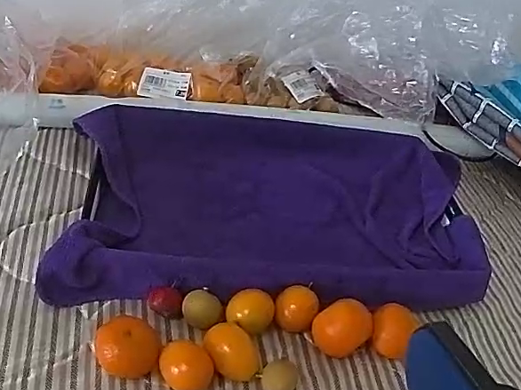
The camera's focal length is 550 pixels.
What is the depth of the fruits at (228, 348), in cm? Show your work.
Real span ≈ 4.1 cm
Endpoints: (209, 329), (255, 375)
Apparent span = √((255 − 209)² + (375 − 329)²) = 65 px
Depth = focal length × real span ÷ apparent span = 550 × 4.1 ÷ 65 = 34.7 cm
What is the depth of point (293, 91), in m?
0.601
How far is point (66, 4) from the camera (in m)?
0.647
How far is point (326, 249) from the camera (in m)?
0.442
